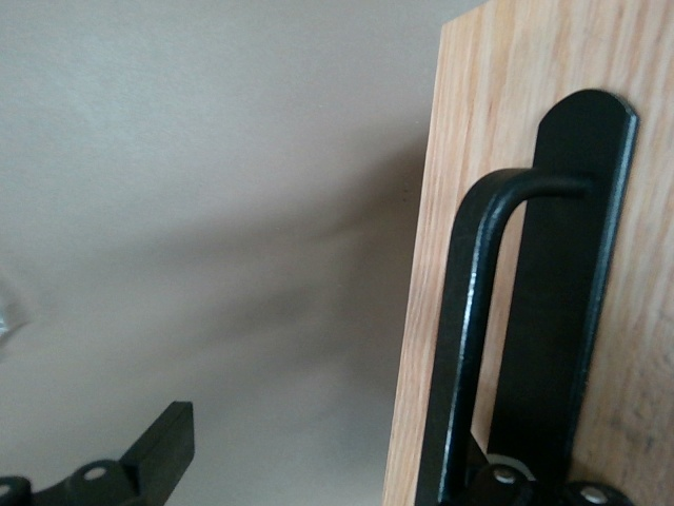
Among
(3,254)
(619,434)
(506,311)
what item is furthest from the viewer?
(3,254)

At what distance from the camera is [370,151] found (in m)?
0.34

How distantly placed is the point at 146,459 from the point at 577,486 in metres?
0.11

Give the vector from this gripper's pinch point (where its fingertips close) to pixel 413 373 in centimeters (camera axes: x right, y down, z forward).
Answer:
(4.4, -0.3, 1.2)

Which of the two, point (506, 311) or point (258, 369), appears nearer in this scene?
point (506, 311)

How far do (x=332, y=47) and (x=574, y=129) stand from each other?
0.815ft

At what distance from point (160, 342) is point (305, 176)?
175 mm

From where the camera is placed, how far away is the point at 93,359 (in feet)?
1.01

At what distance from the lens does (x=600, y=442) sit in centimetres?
10.1

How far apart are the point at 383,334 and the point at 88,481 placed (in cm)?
30.6

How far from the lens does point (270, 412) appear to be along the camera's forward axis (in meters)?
0.37

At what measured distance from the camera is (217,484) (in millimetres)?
368

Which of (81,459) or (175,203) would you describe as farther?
(81,459)

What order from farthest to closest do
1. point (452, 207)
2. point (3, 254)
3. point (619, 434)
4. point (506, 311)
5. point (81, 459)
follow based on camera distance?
point (81, 459)
point (3, 254)
point (452, 207)
point (506, 311)
point (619, 434)

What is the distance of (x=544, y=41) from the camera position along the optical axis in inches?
4.65

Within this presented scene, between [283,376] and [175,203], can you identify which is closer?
[175,203]

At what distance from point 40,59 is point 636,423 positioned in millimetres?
344

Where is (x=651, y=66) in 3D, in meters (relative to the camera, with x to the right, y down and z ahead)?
(0.071, -0.043, 0.092)

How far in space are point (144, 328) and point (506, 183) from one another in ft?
0.98

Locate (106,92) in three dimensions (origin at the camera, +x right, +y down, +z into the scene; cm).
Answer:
(-15.5, -11.1, 27.0)

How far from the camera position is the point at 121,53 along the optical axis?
267 mm

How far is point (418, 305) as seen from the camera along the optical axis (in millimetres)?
176

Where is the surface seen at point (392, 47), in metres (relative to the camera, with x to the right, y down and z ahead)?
(0.042, -0.167, 0.323)

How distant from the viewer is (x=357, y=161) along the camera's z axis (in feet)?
1.11

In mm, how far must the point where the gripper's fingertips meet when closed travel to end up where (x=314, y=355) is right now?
209

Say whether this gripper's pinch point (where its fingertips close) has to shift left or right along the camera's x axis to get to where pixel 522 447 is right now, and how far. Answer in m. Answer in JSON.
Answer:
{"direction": "right", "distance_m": 0.065}

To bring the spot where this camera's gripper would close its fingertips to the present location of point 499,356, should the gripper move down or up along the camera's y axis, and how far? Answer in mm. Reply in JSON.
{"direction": "up", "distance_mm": 21}
